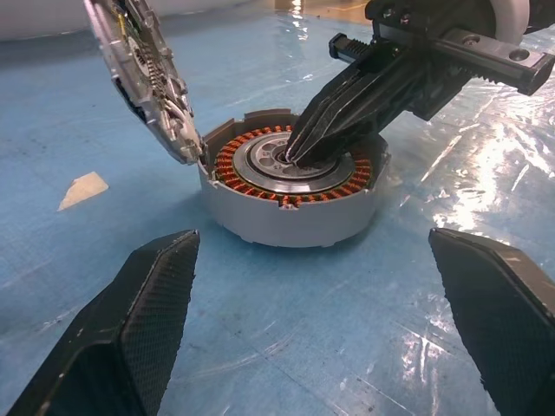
<question>Give me the range from the camera to the pale scrap at (82, 191).</question>
<answer>approx. 19.7 centimeters</answer>
<question>If I'm looking through this camera, how far away is the surface at (474, 221)?</question>
<answer>approx. 17.8 centimeters</answer>
<question>Distance of the surface at (458, 42) from the lens?</question>
<answer>approx. 14.0 centimeters</answer>
